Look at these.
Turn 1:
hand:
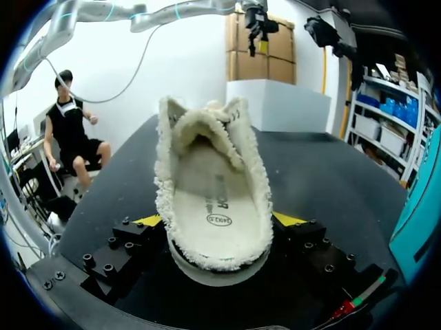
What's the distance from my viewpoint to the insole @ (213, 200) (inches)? roughly 4.3 in
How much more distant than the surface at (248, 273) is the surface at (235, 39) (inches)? roughly 38.5 in
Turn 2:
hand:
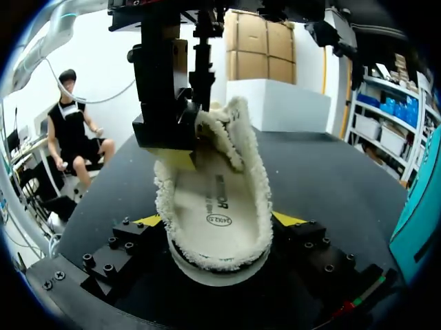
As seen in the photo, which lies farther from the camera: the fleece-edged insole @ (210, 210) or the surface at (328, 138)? the surface at (328, 138)
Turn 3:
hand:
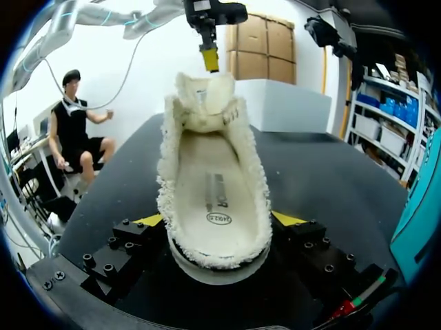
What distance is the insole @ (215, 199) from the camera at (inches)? roughly 4.3 in
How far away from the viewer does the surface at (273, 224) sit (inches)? roughly 3.6 in
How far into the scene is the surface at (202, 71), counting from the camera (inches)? roughly 49.4 in
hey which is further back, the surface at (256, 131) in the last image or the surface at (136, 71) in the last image the surface at (136, 71) in the last image
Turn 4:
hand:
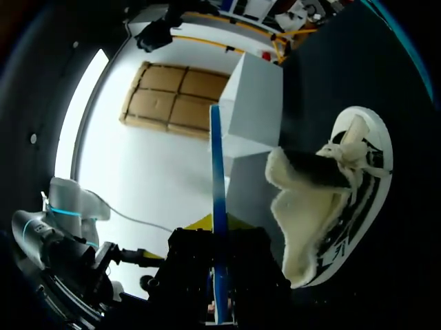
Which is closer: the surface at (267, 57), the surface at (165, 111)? the surface at (165, 111)
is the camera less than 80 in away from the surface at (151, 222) yep
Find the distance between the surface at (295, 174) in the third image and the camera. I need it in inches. roughly 7.9 in
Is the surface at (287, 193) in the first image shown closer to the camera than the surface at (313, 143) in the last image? yep
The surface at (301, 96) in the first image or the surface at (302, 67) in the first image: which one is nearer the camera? the surface at (301, 96) in the first image
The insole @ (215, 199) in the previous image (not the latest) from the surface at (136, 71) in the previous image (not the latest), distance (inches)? roughly 64.7 in
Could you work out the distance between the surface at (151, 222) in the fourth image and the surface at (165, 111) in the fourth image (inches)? roughly 47.2 in
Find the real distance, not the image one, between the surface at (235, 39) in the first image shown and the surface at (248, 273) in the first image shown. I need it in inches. roughly 63.7 in
